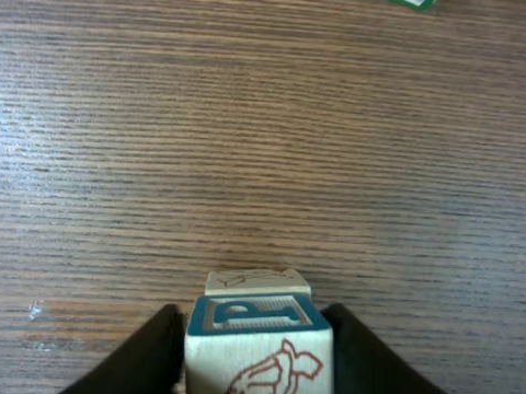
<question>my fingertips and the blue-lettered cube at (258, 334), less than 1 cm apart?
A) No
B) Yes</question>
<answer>A)</answer>
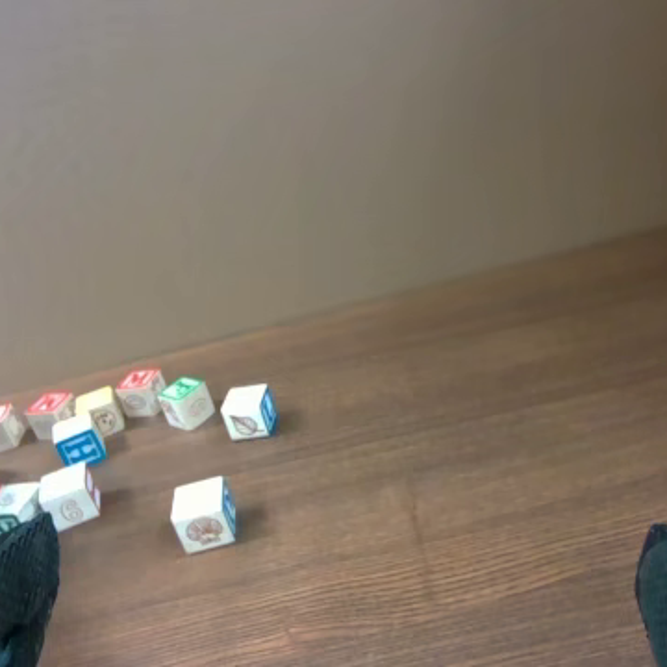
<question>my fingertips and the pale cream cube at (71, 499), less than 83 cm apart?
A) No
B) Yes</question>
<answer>B)</answer>
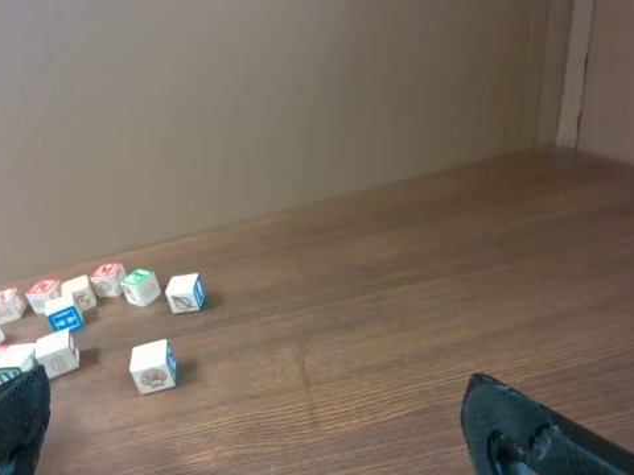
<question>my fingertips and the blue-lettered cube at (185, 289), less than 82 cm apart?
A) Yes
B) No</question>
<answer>A)</answer>
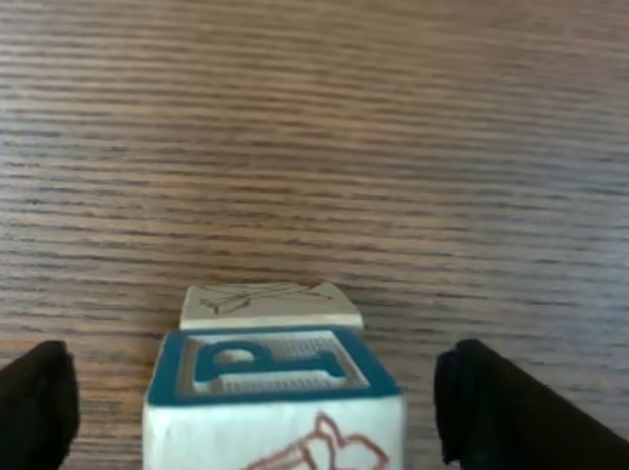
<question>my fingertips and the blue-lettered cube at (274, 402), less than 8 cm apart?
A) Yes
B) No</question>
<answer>A)</answer>
